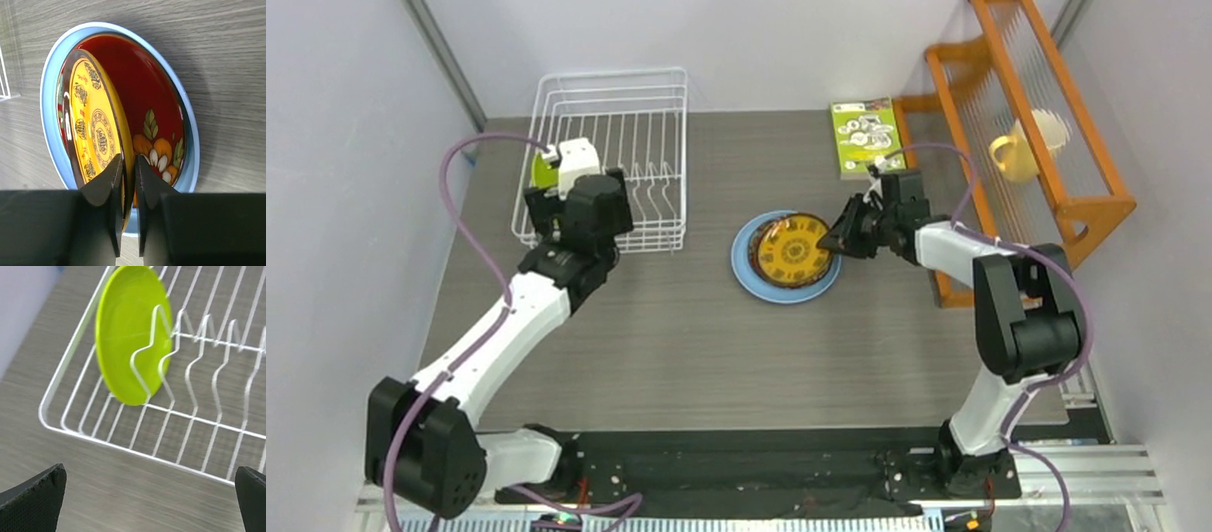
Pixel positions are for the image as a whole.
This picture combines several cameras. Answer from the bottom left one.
I want to know the distance between the gripper fingertips and the lime green plate near (133, 333). 0.210m
From the fingertips, how far forward (along the gripper axis) is the dish rack near (216, 474)? 0.101m
Do we move right or left to line up with the dish rack near (216, 474)? right
